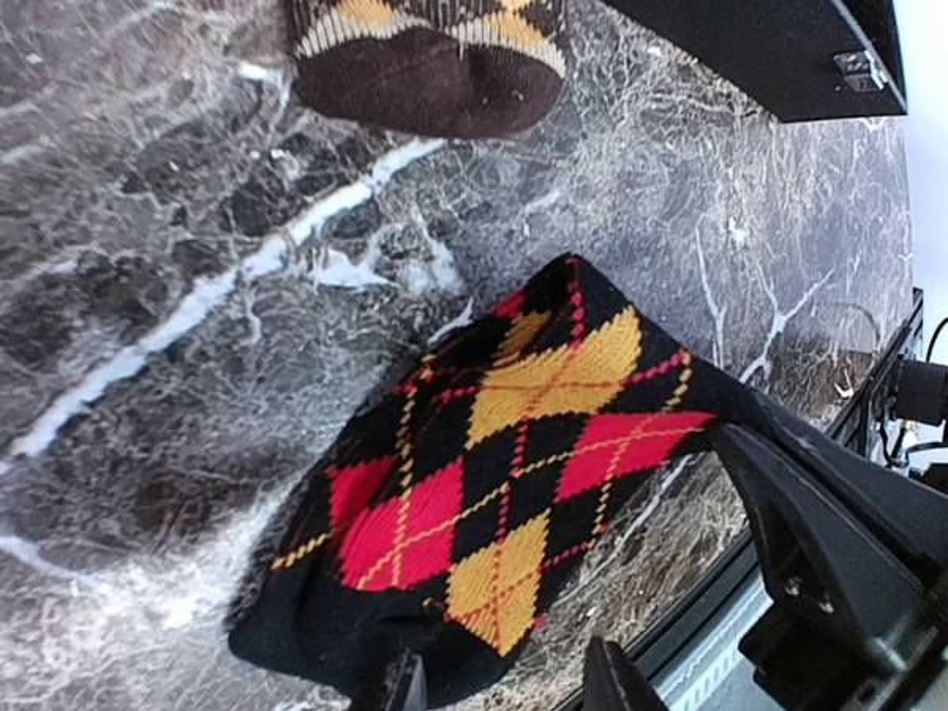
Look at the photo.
Wedging a spacer between the marble and the sock located at (x=465, y=70), should it be placed just right or left of the sock located at (x=465, y=70) in the image?
left
To slide the sock located at (x=465, y=70) horizontally in the image until it touches the marble, which way does the sock located at (x=465, y=70) move, right or left?
left
